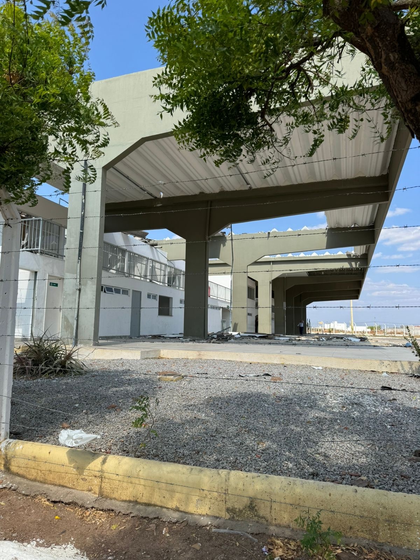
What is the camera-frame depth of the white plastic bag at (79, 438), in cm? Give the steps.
Opposite edges: (58, 436), (99, 437)
True size across the line of sight ≈ 30.7 cm
Size in pixels = √((99 − 58)² + (437 − 436)²) = 41 px
Focal length ≈ 380 px
Distance = focal length × true size / size in pixels = 380 × 30.7 / 41 = 284.5 cm
